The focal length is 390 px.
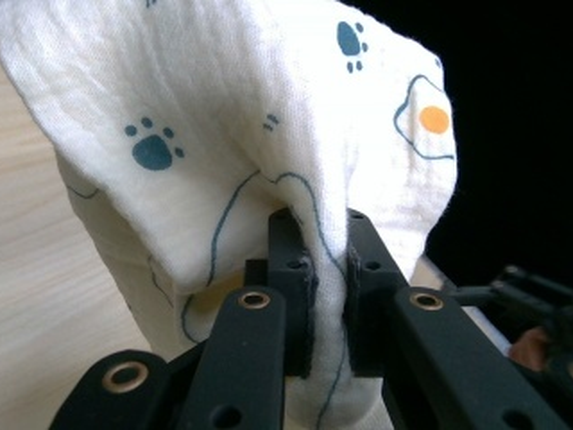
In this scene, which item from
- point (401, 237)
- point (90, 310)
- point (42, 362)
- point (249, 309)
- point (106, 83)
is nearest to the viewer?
point (249, 309)

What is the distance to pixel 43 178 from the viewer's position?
0.916 feet

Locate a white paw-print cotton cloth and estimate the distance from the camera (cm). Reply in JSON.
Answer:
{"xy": [260, 135], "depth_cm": 8.9}

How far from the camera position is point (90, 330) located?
0.776ft

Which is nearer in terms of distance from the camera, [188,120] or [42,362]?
[188,120]

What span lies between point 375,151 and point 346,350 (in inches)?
2.21

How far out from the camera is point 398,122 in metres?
0.120

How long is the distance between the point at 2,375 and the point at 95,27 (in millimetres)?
199

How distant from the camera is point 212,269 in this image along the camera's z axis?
0.337 feet

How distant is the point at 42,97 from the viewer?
8.6 cm

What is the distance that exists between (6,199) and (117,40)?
223 mm

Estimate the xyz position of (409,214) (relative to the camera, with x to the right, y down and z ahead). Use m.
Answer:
(0.036, 0.000, 0.114)

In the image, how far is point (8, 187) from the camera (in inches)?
10.25

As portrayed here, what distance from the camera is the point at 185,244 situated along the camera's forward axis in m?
0.098

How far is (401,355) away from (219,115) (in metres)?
0.066

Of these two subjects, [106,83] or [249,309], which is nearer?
[249,309]

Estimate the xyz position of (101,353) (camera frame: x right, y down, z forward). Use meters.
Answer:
(-0.112, 0.084, 0.232)

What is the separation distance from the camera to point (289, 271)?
77 millimetres
